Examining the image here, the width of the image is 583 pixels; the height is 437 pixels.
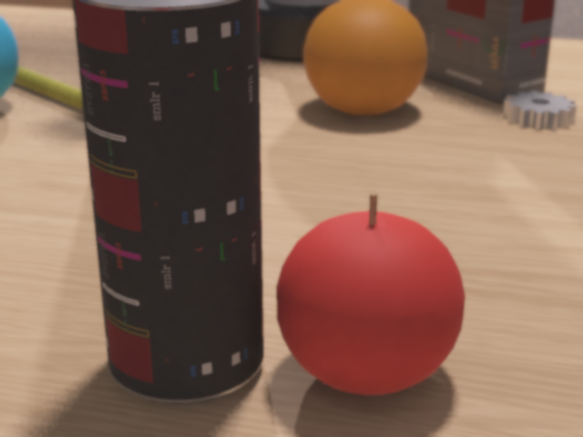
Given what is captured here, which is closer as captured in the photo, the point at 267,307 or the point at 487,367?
the point at 487,367

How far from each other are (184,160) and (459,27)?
1.193 feet

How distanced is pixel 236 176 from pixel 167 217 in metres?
0.023

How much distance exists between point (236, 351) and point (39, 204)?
184mm

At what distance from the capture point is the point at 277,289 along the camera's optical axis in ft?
1.019

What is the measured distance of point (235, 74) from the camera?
10.56 inches

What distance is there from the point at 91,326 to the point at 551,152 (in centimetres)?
27.4

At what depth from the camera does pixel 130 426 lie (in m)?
0.300

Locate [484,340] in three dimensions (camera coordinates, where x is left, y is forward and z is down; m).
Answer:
(-0.069, 0.345, 0.044)

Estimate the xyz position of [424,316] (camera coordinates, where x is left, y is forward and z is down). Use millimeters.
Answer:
(-40, 287, 29)

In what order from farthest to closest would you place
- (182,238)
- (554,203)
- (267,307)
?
(554,203)
(267,307)
(182,238)

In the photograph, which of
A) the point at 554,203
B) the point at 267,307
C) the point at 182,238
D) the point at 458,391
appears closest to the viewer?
the point at 182,238

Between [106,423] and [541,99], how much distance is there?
1.161ft

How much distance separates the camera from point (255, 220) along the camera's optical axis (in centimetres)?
29.6

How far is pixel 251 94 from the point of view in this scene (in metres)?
0.278

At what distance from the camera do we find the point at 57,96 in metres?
0.580

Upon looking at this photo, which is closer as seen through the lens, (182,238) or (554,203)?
(182,238)

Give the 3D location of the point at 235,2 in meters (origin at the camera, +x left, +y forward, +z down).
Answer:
(0.015, 0.260, -0.059)

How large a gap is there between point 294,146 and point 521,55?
15.8 cm

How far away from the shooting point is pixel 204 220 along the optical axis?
280mm

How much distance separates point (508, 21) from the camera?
0.558 metres

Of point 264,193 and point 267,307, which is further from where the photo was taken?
point 264,193

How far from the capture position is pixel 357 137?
1.740ft
